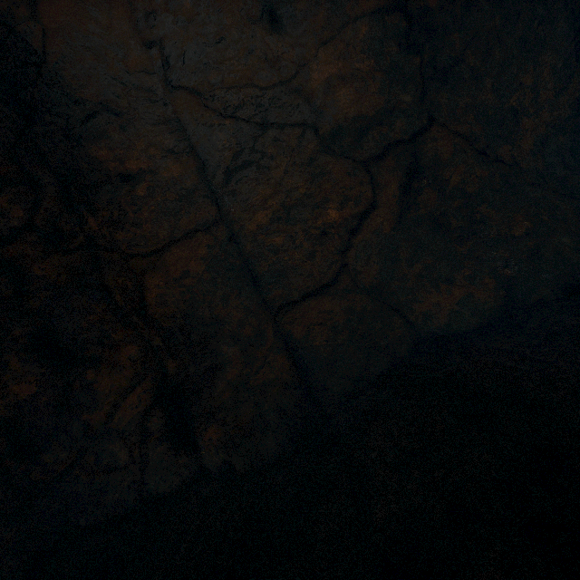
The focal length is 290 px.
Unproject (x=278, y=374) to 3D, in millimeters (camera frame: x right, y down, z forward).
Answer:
(-120, 897, 3068)

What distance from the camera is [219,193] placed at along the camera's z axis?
11.6ft

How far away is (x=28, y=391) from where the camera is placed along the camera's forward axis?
304 cm

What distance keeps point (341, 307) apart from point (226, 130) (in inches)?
95.5

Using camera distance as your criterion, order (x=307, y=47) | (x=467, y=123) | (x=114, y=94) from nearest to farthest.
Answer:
(x=114, y=94)
(x=307, y=47)
(x=467, y=123)

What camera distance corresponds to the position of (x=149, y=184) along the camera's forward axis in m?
3.23

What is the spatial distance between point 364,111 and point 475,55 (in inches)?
67.8

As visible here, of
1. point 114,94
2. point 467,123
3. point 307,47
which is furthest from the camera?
point 467,123

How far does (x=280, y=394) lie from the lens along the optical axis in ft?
9.69

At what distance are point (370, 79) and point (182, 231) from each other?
3.09m

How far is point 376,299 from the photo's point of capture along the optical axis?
3.46m

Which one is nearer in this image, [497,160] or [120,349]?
[120,349]

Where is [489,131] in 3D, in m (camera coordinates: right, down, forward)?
(2.86, -2.26, 4.15)

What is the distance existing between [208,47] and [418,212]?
3.09m

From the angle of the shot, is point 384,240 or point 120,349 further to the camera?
point 384,240

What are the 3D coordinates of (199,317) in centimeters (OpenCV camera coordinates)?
(-103, 31, 330)

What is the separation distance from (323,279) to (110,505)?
323 centimetres

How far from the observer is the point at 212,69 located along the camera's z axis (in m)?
3.14

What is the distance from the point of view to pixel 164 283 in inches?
127

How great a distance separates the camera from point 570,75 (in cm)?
439

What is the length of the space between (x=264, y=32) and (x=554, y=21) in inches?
167

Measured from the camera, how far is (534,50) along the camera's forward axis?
13.5 feet
